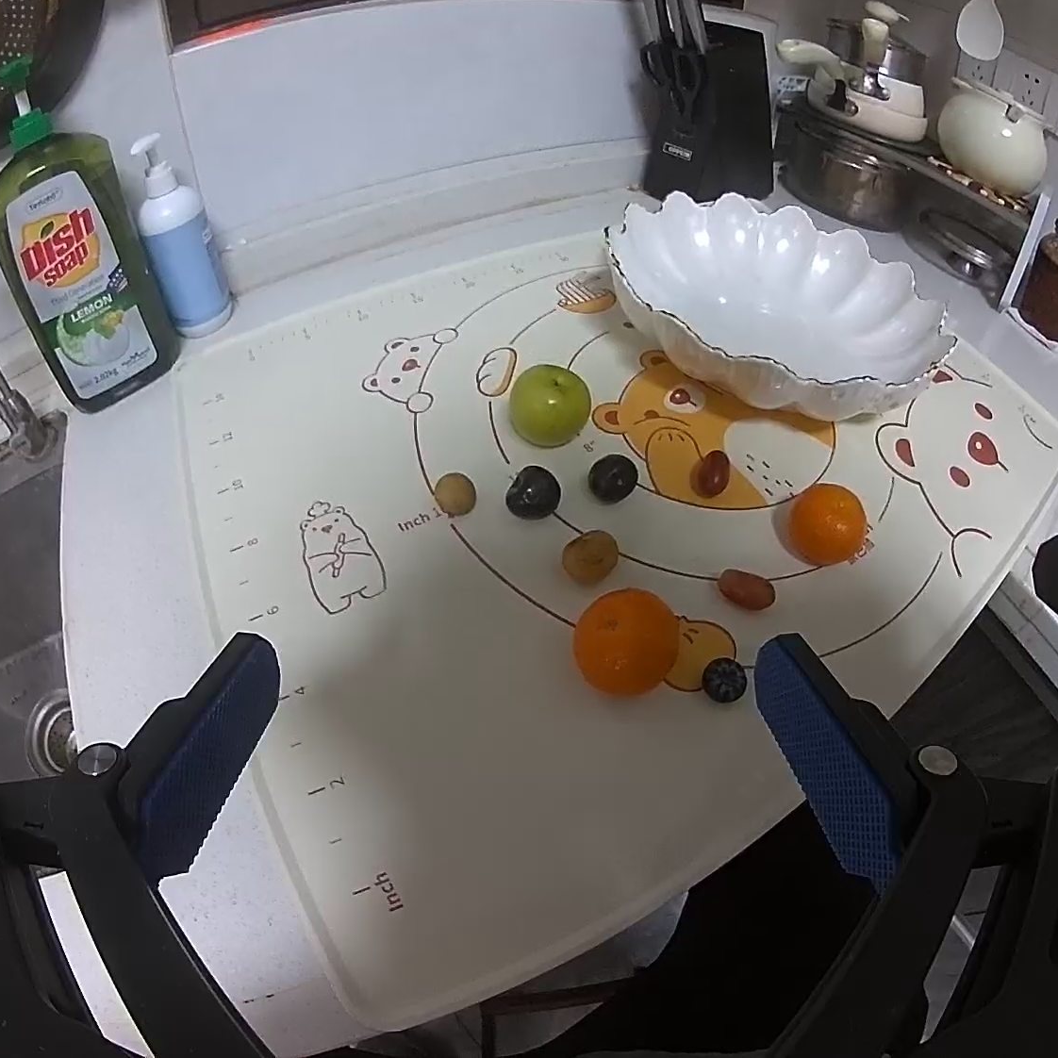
[request] Which is more close to camera, the white scalloped bowl at x=777, y=310 or the large orange at x=625, y=642?
[reply] The large orange
[request] What does the large orange at x=625, y=642 measure across?
[reply] 4.6 cm
[request] In the real world, how wide is the green apple at x=552, y=400?
[reply] 4.8 cm
